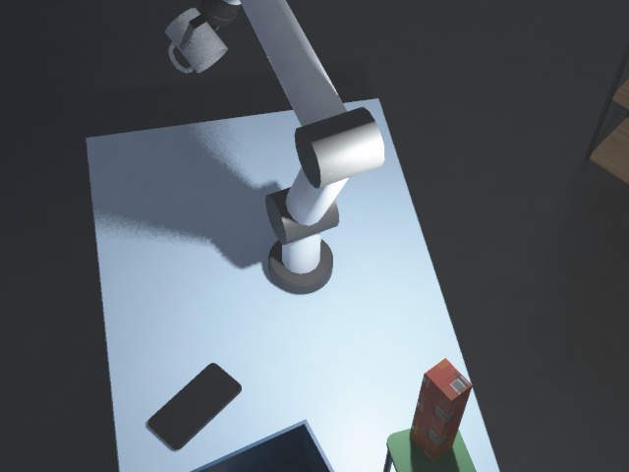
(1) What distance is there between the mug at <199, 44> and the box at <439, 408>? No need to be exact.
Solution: Estimated: 3 ft.
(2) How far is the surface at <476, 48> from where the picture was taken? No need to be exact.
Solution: About 10 ft.
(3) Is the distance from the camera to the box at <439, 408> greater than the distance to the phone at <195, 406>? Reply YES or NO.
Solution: NO
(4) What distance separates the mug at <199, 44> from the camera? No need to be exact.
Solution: It's 7 ft away.
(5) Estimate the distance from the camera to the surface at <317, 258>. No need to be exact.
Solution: Approximately 6 ft.
